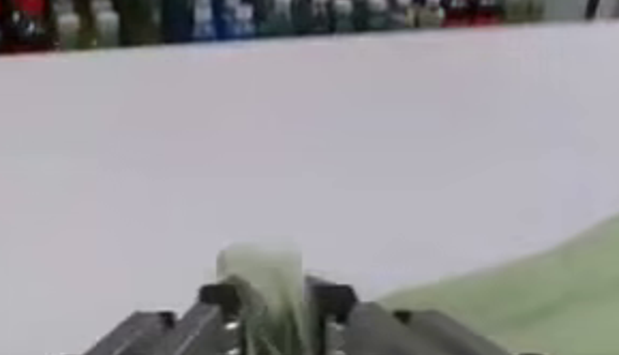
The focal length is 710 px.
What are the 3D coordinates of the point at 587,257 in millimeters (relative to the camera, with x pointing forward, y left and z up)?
(374, -138, -39)

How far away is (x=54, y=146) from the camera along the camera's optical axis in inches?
16.23

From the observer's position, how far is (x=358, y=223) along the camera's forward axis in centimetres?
38.8

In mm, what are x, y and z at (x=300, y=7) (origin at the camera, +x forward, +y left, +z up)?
(1403, 19, 341)

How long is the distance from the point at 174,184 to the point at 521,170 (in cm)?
22.1

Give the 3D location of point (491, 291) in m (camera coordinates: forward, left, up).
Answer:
(0.340, -0.082, -0.052)

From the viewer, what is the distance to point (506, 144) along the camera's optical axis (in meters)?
0.494

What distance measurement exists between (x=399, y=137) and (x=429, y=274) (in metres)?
0.141

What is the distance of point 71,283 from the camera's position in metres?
0.314

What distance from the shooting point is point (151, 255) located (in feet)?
1.110

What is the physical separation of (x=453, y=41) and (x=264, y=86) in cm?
21.1

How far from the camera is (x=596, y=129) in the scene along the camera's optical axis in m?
0.532

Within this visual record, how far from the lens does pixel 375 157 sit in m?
0.454

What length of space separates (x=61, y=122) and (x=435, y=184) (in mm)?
236

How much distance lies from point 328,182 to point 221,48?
7.90 inches

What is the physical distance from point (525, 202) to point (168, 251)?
0.215m

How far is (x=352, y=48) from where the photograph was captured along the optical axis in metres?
0.607

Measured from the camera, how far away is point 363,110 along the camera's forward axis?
508 millimetres
